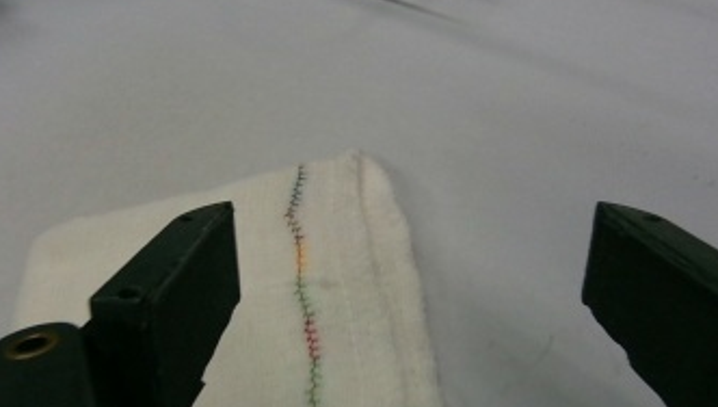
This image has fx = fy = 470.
Q: What is the distance between the camera and the point at (684, 120)? Report lengths in mm. Roughly is fine. Answer in a sentence.
A: The point at (684, 120) is at a depth of 172 millimeters.
Q: Next: the point at (502, 102) or the point at (582, 206), which is closer to the camera? Answer in a sentence.
A: In this photo, of the point at (502, 102) and the point at (582, 206), the one closer to the camera is the point at (582, 206).
Q: Can you tell how far the point at (336, 161) is from the camera? Report lengths in mm. Roughly is fine. Answer in a sentence.
A: The point at (336, 161) sits 194 millimeters from the camera.
Q: What's the range from the camera to the point at (414, 31)? Report lengths in mm. Roughly is fine. Answer in a sentence.
A: From where the picture was taken, the point at (414, 31) is about 232 millimeters away.
Q: Find the depth of the point at (703, 169). Report lengths in mm. Roughly is fine. Answer in a sentence.
A: Along the camera's viewing axis, the point at (703, 169) is 159 millimeters out.
Q: What distance separates the point at (78, 204) from the camera? Report lengths in mm. Roughly is fine. Answer in a sentence.
A: The camera sees the point at (78, 204) at a depth of 209 millimeters.
